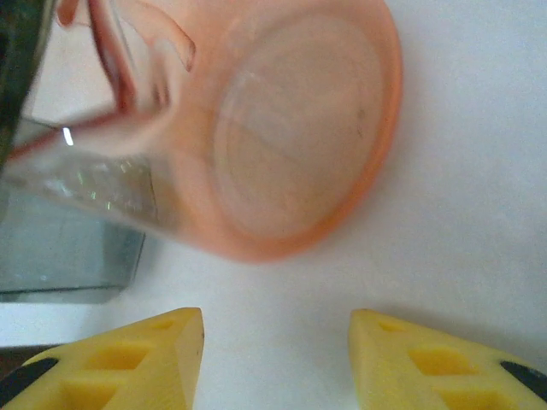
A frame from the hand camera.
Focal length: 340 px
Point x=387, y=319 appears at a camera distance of 0.082m.
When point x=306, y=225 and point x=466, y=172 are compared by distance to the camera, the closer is point x=466, y=172.
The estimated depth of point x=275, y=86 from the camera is 0.133m.
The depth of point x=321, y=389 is 0.105m.
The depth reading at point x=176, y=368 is 0.071m.
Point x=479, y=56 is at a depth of 0.089m.
